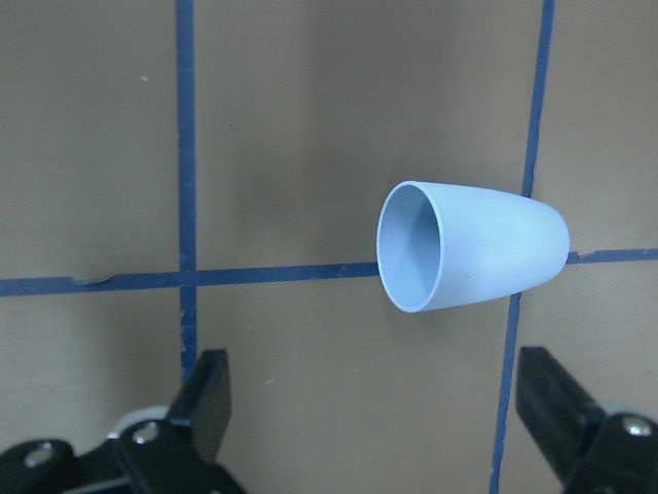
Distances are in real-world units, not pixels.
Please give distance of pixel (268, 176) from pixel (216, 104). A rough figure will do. Approximately 5 cm.
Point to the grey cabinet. Grey cabinet not found.
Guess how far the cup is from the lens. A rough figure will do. Approximately 26 cm.
